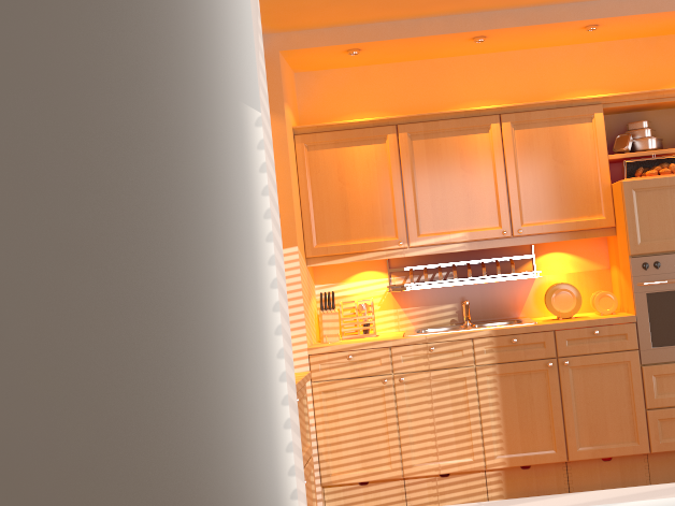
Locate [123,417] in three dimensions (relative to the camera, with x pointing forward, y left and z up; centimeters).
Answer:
(171, 37, -29)

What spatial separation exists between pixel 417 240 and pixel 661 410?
1.65 metres

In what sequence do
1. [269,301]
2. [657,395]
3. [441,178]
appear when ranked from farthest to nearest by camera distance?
1. [441,178]
2. [657,395]
3. [269,301]

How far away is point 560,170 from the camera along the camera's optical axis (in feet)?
17.7

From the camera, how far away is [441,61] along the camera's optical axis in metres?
5.80

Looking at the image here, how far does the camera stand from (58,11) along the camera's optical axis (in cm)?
173

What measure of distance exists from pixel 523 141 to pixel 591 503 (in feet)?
13.1

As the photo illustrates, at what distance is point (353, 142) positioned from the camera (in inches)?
217

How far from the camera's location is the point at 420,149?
5482 mm

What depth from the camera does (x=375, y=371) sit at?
5.21m

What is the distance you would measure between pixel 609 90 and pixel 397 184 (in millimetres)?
1464

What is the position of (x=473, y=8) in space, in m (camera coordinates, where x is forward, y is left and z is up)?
(5.08, -0.73, 1.32)

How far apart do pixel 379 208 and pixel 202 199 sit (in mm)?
3830

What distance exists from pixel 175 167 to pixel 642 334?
12.9 ft

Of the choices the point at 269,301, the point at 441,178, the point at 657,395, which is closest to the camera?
the point at 269,301

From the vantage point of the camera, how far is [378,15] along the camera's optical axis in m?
5.08

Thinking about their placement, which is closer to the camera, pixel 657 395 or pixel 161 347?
pixel 161 347

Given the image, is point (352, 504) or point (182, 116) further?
point (352, 504)

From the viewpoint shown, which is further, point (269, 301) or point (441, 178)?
point (441, 178)

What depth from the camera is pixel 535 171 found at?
5416mm

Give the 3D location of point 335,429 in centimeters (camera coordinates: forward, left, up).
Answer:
(524, 1, -96)

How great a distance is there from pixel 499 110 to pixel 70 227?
404cm

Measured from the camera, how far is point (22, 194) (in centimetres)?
173
